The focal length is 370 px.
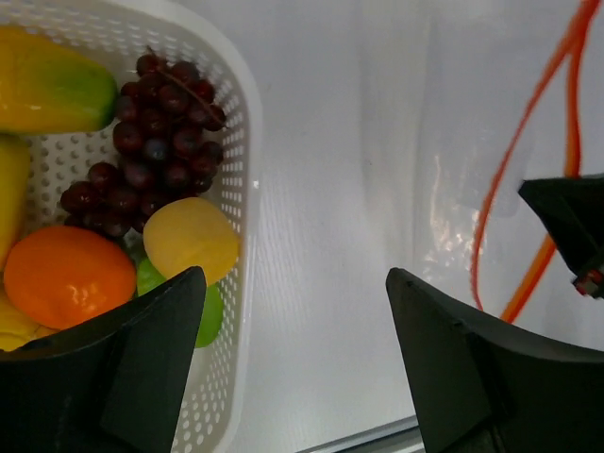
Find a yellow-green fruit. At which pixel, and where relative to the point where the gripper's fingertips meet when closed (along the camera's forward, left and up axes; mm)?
(52, 90), offset (82, 157, 108)

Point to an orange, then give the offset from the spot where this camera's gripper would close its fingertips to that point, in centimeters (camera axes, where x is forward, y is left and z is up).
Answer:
(67, 273), offset (9.9, 15.9, -1.0)

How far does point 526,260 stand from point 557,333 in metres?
0.13

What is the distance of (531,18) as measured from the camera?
386mm

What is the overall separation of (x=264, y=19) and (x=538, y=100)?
12.40 inches

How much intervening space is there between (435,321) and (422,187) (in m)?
0.31

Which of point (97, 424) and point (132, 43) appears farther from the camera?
point (132, 43)

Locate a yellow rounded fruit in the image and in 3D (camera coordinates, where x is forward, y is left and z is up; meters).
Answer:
[192,235], at (0.245, 0.074, -0.004)

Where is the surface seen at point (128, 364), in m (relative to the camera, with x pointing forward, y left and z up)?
(0.083, 0.040, -0.031)

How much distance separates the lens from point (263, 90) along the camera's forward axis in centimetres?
32.5

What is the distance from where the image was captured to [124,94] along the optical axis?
260 mm

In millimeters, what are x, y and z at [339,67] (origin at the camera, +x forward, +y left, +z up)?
(339, -33, 151)

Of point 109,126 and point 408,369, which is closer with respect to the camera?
point 408,369

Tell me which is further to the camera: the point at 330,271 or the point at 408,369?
the point at 330,271

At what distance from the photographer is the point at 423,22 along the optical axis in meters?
0.35

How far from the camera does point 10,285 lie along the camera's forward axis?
9.85 inches

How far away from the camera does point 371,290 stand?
39.9 cm

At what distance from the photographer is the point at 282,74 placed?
0.33m

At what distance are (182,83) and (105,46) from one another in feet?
0.24

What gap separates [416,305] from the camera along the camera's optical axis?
0.12 m
